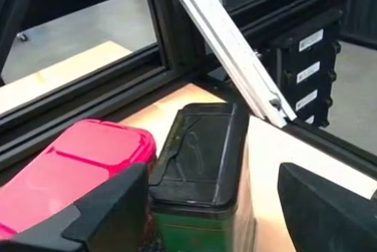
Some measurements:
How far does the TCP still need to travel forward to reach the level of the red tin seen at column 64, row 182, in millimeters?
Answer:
The red tin seen at column 64, row 182 is 15 mm ahead.
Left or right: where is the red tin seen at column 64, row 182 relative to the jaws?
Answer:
left
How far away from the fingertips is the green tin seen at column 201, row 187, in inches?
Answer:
Looks like 0.2 in.
